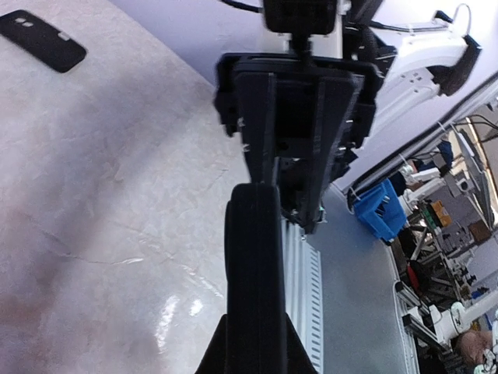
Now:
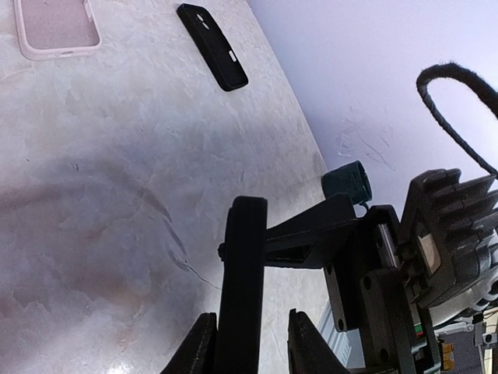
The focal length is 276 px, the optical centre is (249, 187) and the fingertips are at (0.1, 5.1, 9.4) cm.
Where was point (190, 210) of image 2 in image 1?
[55, 203]
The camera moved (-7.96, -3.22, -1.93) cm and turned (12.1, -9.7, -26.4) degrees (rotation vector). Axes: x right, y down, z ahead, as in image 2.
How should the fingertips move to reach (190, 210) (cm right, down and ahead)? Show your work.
Same point in image 1: (55, 203)
Lens distortion: too large to triangulate
Estimated depth ≈ 24.3 cm
Right of the camera ≈ -5.4 cm
Down from the camera ≈ 2.1 cm
Offset = (right, down, depth) - fingertips = (-5.4, 2.1, 24.3) - (0.1, 5.1, 9.4) = (-5.5, -3.0, 14.9) cm
Between the fingers? no
